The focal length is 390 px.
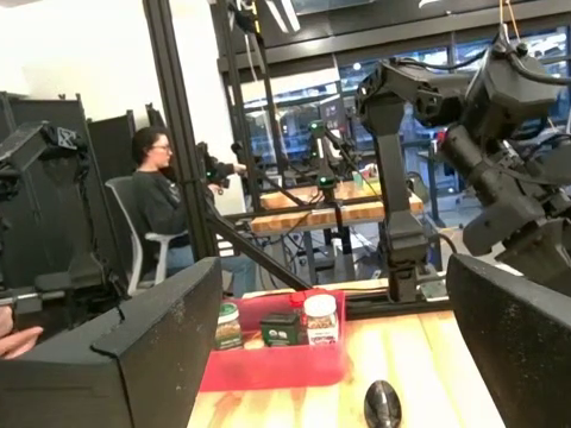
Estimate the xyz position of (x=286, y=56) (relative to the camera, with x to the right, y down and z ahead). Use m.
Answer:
(0.012, -1.719, 4.222)

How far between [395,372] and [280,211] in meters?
1.405

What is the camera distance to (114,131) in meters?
3.594

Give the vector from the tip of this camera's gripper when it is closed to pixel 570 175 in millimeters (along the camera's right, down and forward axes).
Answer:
(233, -52, 216)

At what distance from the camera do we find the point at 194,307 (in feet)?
0.281

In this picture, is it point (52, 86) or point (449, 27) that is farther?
point (449, 27)

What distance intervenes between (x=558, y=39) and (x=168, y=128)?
197.96 inches

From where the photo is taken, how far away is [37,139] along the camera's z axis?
66.0 centimetres

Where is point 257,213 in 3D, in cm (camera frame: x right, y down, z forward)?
(-13.6, -0.4, 194.5)

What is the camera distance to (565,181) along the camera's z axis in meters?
0.328

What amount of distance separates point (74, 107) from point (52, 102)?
0.224 metres

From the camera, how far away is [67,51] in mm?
3700

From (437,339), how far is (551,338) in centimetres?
59.2

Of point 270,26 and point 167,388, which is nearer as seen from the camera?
point 167,388

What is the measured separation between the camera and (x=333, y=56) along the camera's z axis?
418.7 centimetres

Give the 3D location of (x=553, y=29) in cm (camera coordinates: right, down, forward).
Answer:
(298.1, -205.6, 409.3)

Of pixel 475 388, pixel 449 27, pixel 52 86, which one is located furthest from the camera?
pixel 449 27

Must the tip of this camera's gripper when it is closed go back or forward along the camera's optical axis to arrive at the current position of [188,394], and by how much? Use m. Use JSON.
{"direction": "back", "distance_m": 0.023}

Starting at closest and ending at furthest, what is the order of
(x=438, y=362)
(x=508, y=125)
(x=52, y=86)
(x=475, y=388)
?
(x=508, y=125)
(x=475, y=388)
(x=438, y=362)
(x=52, y=86)

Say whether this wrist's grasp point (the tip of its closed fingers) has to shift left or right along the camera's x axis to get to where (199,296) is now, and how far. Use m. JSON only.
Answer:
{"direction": "left", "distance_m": 0.036}

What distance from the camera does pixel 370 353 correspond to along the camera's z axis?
59.9cm

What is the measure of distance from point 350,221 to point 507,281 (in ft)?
5.459

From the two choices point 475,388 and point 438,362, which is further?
point 438,362

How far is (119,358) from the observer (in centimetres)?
6.0

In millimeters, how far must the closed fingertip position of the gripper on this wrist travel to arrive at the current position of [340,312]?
555

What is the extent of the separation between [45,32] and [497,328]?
4517mm

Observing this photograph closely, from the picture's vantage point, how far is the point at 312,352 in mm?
527
